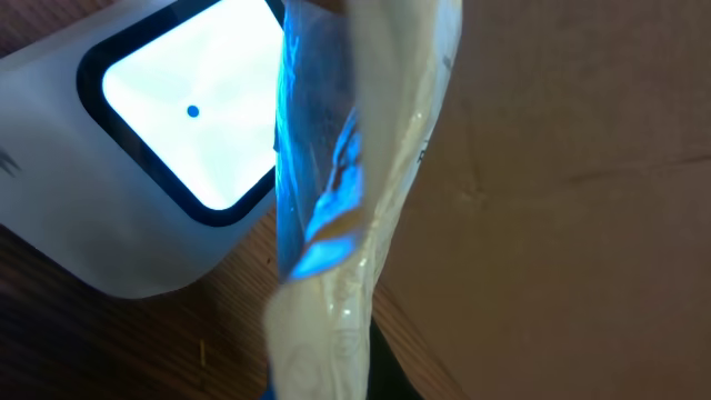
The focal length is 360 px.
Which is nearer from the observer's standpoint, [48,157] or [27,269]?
[48,157]

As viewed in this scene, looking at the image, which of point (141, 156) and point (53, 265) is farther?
point (53, 265)

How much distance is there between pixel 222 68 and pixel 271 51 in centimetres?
2.2

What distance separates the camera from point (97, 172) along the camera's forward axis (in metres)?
0.106

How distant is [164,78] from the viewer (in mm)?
120

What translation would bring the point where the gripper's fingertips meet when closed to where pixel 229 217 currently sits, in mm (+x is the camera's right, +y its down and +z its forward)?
(-47, -28, 42)

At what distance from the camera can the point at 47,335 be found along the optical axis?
0.445 ft

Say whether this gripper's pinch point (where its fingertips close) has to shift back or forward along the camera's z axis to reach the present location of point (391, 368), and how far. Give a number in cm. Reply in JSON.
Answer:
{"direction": "back", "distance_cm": 3.0}

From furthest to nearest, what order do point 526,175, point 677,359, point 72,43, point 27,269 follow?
point 677,359, point 526,175, point 27,269, point 72,43

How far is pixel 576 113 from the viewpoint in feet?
0.622

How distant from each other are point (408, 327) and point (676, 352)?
0.219 m

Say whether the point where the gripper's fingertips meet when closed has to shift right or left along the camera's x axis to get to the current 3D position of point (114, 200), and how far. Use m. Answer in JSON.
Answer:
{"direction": "left", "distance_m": 0.074}

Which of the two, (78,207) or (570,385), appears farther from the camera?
(570,385)

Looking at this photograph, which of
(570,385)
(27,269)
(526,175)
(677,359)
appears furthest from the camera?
(570,385)

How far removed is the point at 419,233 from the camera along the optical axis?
0.296 metres

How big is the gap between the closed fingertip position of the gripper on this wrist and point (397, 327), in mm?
266

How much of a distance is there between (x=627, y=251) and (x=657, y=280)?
3.5cm

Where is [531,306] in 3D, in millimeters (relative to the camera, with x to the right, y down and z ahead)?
(156, 94, 312)

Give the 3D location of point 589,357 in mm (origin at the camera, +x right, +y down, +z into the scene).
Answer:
(222, 149, 335)

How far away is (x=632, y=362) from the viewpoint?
0.320 metres

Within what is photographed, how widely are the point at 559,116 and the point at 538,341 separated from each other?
247 mm

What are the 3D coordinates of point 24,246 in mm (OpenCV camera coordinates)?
(-123, 18, 134)

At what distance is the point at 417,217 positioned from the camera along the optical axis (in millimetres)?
283

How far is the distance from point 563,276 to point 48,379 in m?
0.309

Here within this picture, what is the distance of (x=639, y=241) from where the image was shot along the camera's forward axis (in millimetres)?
230

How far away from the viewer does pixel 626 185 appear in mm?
206

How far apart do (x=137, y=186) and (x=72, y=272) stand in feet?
0.200
